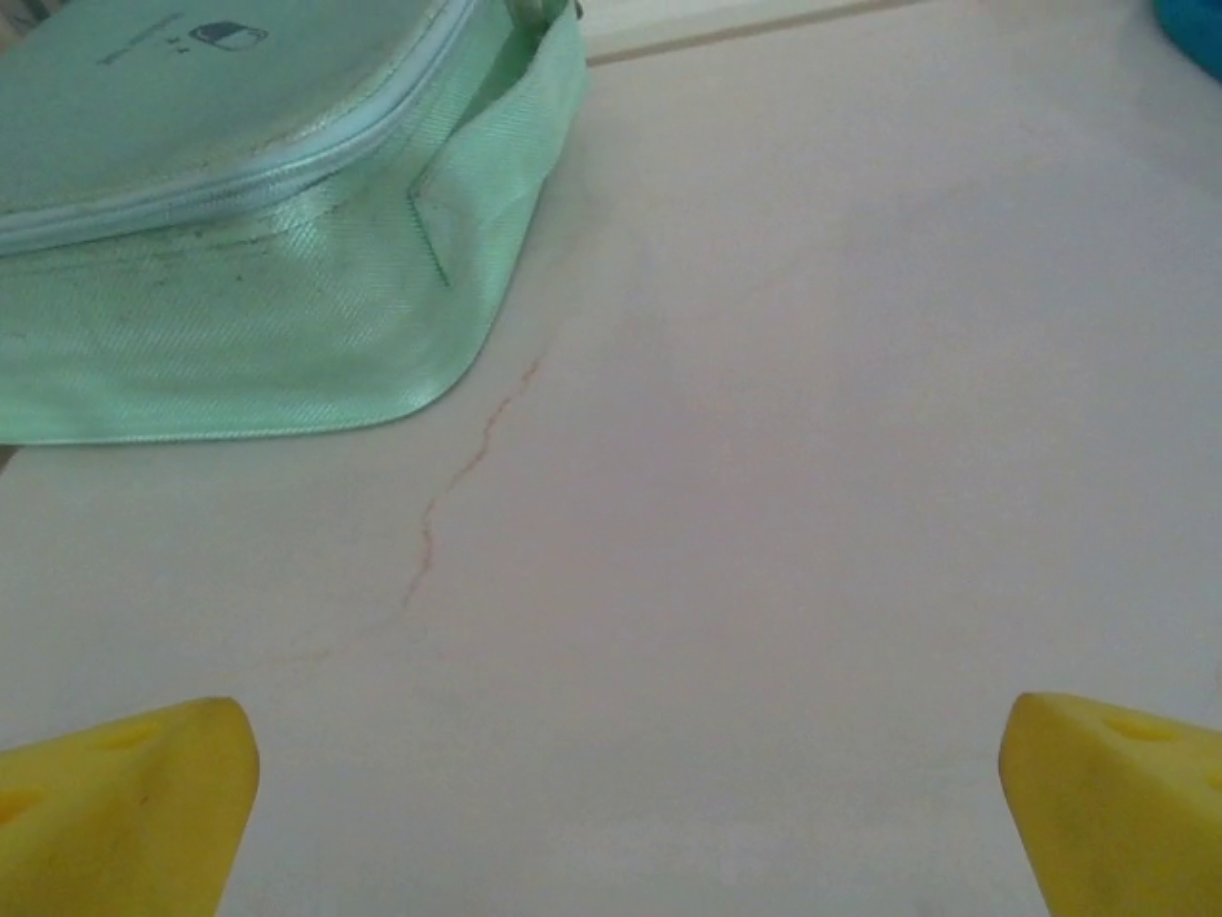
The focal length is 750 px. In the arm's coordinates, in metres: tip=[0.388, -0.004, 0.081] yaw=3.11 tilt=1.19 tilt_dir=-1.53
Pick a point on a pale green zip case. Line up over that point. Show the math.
Pale green zip case: pixel (251, 228)
Spot straight below the gripper: (689, 871)
Offset right in the picture ≈ -0.091 m
Offset up in the picture ≈ 0.130 m
Picture right, in the arm's axes = (cos(yaw), sin(yaw)) = (cos(3.11), sin(3.11)) = (-1.000, 0.032)
Picture up, in the arm's axes = (-sin(yaw), cos(yaw)) = (-0.032, -1.000)
Move = offset right × picture right + offset up × picture up = -0.091 × (-1.000, 0.032) + 0.130 × (-0.032, -1.000) = (0.087, -0.133) m
Target = tip + move = (0.388, -0.004) + (0.087, -0.133) = (0.475, -0.137) m
Distance to move = √(0.087² + (-0.133)²) = 0.159 m
Lined up to begin with (within 0.02 m)? 0.159 ≥ 0.02, so no
